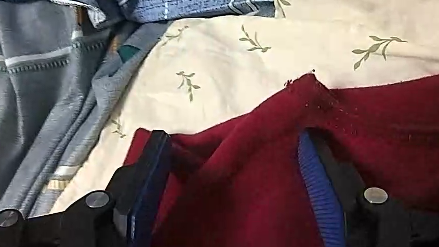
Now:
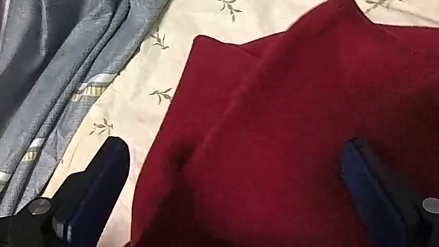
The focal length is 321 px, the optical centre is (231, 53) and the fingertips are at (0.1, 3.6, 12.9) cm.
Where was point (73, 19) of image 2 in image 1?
[50, 104]
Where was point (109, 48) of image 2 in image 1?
[78, 135]
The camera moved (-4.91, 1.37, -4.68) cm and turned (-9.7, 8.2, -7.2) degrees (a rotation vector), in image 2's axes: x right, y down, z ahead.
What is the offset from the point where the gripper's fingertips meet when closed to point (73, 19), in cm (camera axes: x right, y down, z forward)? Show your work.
In image 1: (50, 104)
Lens distortion: too large to triangulate
Depth ≈ 26.8 cm
Right of the camera ≈ -14.5 cm
Down from the camera ≈ -3.1 cm
Offset = (right, down, depth) - fingertips = (-14.5, -3.1, 26.8) - (0.1, 3.6, 12.9) = (-14.6, -6.7, 13.9) cm
Between the fingers? no
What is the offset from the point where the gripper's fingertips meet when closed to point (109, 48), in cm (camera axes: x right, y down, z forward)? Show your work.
In image 1: (78, 135)
Lens distortion: too large to triangulate
Depth ≈ 24.6 cm
Right of the camera ≈ -9.9 cm
Down from the camera ≈ -0.4 cm
Offset = (right, down, depth) - fingertips = (-9.9, -0.4, 24.6) - (0.1, 3.6, 12.9) = (-10.0, -4.0, 11.7) cm
Between the fingers? no
